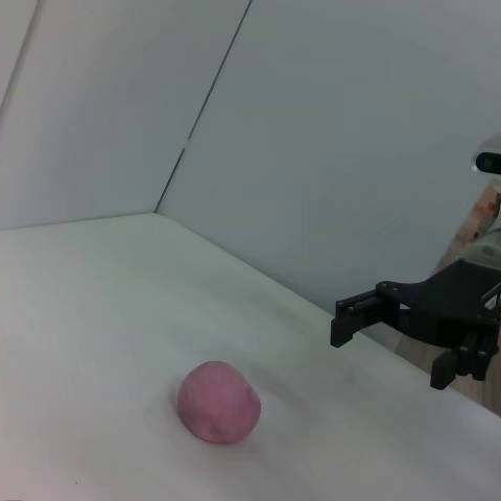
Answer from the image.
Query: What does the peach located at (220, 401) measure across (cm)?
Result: My estimate is 5.5 centimeters.
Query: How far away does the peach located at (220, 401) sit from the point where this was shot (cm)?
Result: Depth: 45.5 centimeters.
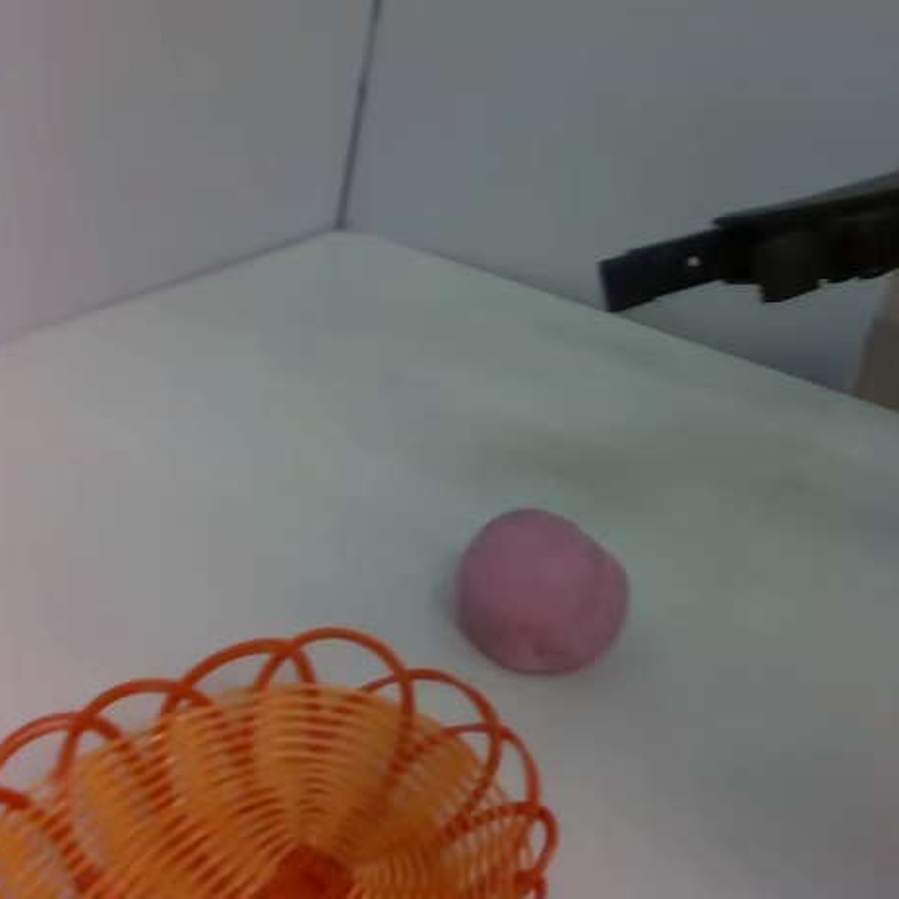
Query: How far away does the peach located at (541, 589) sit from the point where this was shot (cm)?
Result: Depth: 40.3 centimeters.
